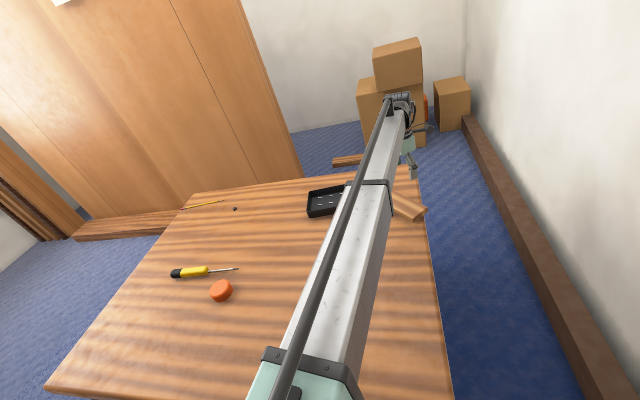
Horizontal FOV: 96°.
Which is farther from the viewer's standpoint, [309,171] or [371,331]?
[309,171]

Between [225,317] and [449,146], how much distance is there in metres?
2.145

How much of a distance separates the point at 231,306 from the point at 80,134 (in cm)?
227.9

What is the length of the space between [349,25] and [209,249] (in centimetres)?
245.6

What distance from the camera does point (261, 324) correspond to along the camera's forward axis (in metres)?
0.789

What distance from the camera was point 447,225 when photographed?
171.9 centimetres

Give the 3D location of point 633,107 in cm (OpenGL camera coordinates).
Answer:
(90.0, 26.5, -83.3)

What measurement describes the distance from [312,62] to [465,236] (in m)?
2.219

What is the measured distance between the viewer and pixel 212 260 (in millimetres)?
1049

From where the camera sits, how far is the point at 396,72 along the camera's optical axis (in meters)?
2.049

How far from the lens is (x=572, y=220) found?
121.5cm

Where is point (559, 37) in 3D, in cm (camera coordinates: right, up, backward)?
(95.5, 64.8, -115.7)

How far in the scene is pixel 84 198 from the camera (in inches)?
108.47

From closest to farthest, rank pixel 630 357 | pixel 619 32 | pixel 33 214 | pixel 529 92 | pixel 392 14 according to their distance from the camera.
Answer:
1. pixel 619 32
2. pixel 630 357
3. pixel 529 92
4. pixel 392 14
5. pixel 33 214

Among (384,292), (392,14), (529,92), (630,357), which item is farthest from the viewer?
(392,14)

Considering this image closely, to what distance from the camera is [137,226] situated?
8.323ft

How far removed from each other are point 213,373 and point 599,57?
4.902ft

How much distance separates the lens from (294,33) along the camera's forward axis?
2.761m

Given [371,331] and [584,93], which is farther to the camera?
[584,93]

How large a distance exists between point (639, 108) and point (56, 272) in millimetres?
3677

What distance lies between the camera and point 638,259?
2.886ft

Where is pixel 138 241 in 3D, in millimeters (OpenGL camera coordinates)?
(-1573, -360, -2513)

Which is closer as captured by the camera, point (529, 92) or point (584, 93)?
point (584, 93)
